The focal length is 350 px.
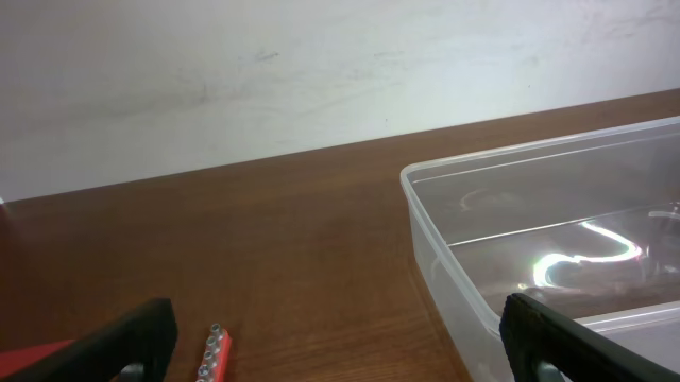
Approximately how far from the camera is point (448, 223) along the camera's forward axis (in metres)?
0.342

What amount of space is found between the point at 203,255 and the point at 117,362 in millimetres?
357

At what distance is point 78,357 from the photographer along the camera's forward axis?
6.2cm

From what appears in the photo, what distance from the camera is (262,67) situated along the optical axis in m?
0.558

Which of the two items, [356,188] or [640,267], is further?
[356,188]

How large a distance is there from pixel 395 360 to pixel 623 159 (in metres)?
0.289

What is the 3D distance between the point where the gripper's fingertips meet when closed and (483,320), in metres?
0.109

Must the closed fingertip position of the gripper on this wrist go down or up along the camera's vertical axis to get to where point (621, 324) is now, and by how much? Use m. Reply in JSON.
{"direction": "down", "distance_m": 0.030}

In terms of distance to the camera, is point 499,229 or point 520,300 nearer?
point 520,300

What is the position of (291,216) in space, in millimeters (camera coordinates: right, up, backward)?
(-65, -33, -450)

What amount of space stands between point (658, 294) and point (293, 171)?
17.98 inches

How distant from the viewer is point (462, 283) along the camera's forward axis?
0.609ft

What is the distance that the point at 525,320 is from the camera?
0.084 meters

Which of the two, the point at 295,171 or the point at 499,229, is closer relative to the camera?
the point at 499,229

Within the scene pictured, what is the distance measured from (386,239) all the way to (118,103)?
49.0 centimetres

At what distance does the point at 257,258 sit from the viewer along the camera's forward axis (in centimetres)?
38.6

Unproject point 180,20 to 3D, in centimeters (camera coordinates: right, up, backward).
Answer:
(-24.4, 25.9, -51.6)

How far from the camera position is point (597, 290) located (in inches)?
11.41

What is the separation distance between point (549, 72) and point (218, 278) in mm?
642

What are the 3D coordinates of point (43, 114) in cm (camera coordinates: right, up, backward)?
(-48.3, 12.6, -55.2)

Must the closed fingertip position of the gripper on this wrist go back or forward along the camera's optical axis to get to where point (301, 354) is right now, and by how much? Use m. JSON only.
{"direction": "forward", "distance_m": 0.180}

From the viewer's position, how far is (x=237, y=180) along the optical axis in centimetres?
56.2

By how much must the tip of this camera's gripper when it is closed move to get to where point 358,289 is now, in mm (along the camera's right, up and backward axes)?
(17, -59, -232)

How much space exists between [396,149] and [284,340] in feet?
1.253

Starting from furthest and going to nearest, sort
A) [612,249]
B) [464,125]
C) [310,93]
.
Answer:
[464,125] → [310,93] → [612,249]

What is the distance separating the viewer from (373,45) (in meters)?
0.561

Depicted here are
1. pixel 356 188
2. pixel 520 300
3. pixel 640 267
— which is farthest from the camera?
pixel 356 188
